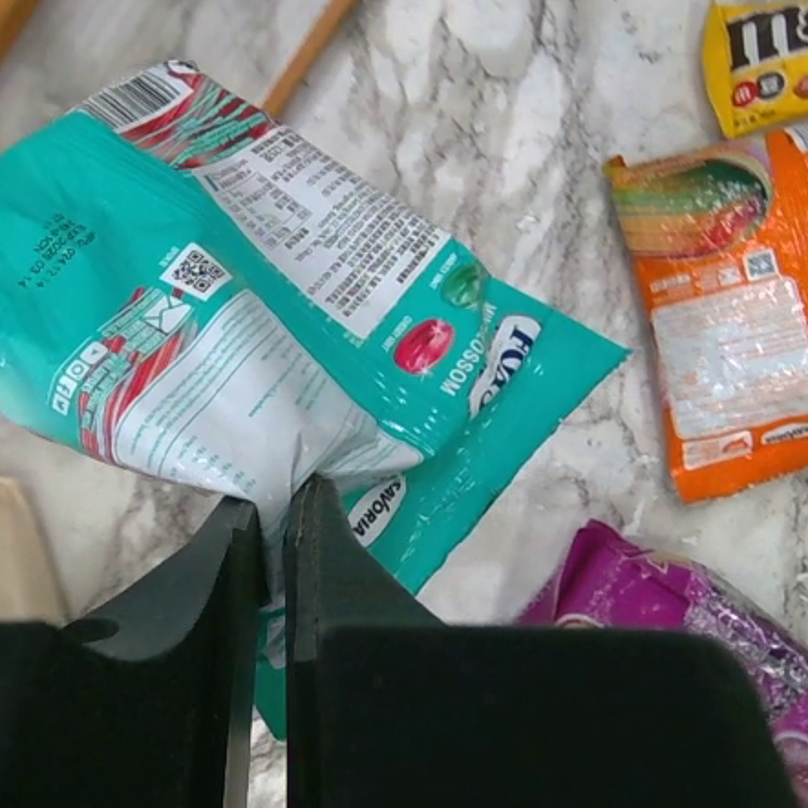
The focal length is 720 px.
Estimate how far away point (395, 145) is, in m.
0.376
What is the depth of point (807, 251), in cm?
29.9
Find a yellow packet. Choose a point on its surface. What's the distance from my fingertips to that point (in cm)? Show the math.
Where the fingertips would meet: at (280, 495), depth ~ 14.9 cm
Yellow packet: at (781, 63), depth ~ 31.7 cm
Ahead = object depth - fingertip depth = 31.7 - 14.9 = 16.8 cm
Right of the fingertips ~ 21.6 cm
Down from the fingertips ~ -17.2 cm
Total distance = sqrt(ahead**2 + right**2 + down**2) = sqrt(16.8**2 + 21.6**2 + (-17.2)**2) = 32.3 cm
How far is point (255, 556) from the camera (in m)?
0.099
